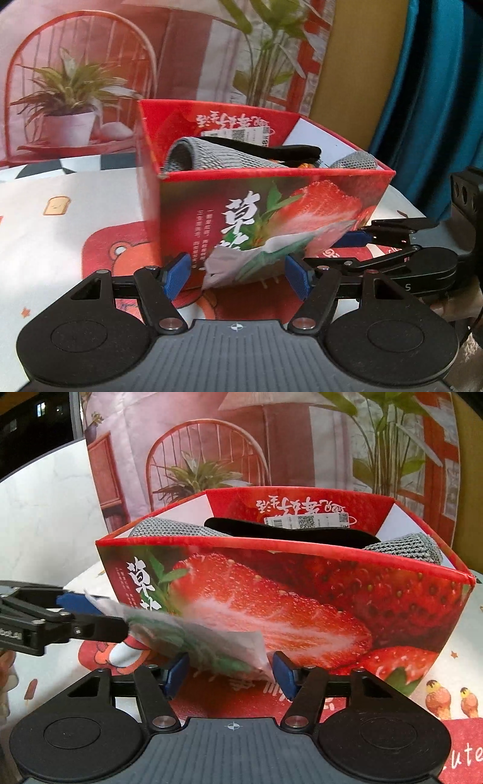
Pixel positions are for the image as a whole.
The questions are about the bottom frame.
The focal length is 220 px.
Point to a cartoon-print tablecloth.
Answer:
(453, 693)

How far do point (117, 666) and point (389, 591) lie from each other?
26.0 centimetres

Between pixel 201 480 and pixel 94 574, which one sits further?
pixel 201 480

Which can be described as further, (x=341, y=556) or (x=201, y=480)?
(x=201, y=480)

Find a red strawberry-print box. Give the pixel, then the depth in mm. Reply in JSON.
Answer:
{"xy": [332, 603], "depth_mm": 120}

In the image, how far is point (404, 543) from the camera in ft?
0.371

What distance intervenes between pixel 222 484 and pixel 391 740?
62.3cm

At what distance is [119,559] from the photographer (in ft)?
0.598

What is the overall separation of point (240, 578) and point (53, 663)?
288 millimetres

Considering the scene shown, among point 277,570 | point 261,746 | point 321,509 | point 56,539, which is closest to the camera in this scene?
point 261,746

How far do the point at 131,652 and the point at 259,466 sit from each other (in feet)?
1.635

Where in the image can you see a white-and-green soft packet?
[196, 636]

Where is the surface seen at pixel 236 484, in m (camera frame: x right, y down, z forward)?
(0.014, -0.311, 0.532)

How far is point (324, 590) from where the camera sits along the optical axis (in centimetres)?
11.8

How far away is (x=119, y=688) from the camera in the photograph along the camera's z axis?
79mm

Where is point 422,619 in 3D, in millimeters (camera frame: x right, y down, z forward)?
(110, 9, 96)

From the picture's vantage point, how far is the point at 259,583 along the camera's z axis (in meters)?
0.135

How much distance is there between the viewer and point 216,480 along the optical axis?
544mm

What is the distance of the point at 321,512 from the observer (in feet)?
0.931

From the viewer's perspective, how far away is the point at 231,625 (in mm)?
167
